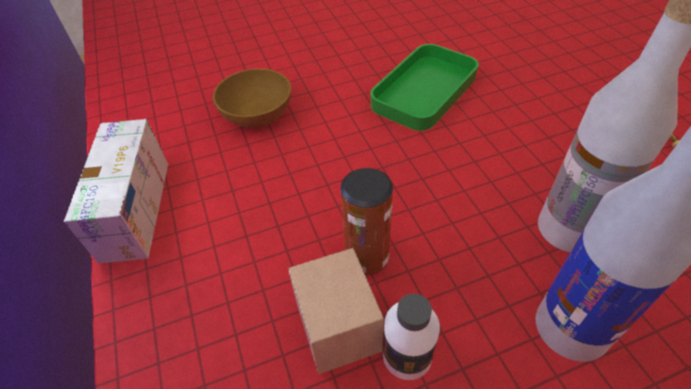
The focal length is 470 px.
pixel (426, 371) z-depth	47.5 centimetres
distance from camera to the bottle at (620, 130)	42.7 centimetres
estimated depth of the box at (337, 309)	44.2 centimetres
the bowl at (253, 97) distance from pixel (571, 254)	54.2 centimetres
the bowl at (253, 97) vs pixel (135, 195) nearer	pixel (135, 195)
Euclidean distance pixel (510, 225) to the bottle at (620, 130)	19.8 centimetres
